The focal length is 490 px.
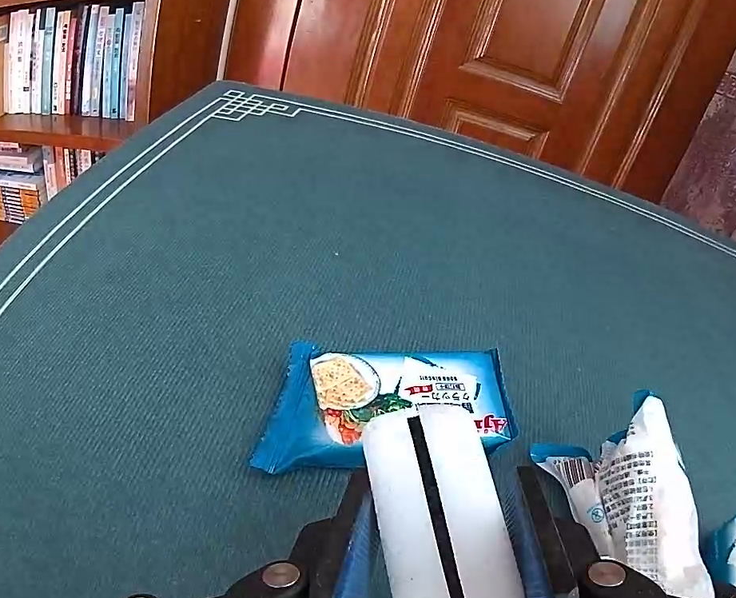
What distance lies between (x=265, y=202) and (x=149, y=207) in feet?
0.255

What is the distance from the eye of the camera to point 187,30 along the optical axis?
651 millimetres

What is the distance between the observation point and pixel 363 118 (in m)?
0.459

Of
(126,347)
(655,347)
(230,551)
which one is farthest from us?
(655,347)

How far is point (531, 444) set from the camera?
20.9 cm

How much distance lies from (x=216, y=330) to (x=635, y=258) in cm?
32.7

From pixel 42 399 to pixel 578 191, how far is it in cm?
45.5

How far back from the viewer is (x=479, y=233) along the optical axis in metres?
0.336

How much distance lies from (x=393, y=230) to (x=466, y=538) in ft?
0.786

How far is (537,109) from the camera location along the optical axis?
772 mm

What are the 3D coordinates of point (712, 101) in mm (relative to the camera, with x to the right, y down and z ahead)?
(562, -360, 640)

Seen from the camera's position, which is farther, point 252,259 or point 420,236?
point 420,236

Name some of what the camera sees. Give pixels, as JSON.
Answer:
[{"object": "blue cracker pack", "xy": [376, 411]}]

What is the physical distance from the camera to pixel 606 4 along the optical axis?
2.088ft

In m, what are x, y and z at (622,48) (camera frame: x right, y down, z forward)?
(0.406, -0.441, 0.676)

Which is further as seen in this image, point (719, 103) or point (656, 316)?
point (719, 103)

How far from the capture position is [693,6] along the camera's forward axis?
1.952 feet

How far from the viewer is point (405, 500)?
11.0 cm
